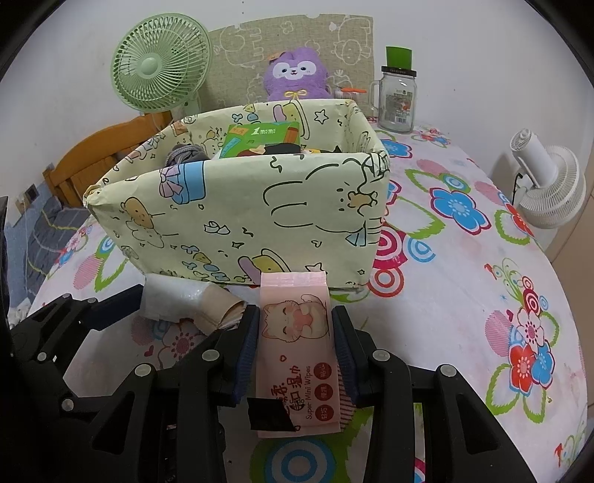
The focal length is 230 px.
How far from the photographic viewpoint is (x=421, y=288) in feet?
0.494

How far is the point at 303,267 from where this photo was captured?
0.138 m

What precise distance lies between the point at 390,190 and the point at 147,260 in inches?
9.95

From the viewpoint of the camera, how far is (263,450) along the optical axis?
3.55 inches

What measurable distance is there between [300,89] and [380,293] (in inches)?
16.28

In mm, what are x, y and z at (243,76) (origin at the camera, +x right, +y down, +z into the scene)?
(-129, -449, 440)

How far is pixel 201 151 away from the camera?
0.182 m

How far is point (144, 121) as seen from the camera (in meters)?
0.482

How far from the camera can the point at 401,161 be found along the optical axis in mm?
289

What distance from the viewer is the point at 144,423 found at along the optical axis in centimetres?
4.1

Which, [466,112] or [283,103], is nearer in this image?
[283,103]

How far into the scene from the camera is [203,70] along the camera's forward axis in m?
0.291

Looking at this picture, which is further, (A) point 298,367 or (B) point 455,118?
(B) point 455,118

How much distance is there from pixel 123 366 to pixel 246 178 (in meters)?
0.165

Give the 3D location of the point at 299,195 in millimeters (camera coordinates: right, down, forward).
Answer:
(2, -26, 98)

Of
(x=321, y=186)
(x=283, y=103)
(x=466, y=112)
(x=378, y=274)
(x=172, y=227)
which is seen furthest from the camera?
(x=466, y=112)

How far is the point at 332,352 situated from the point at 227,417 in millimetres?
73

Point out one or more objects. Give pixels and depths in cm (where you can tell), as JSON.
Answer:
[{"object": "green packet", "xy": [260, 139], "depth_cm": 13.5}, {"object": "white fan", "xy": [546, 190]}, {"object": "glass jar", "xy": [396, 100]}, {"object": "purple plush toy", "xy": [295, 76], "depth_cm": 35.9}, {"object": "green desk fan", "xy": [160, 61]}]
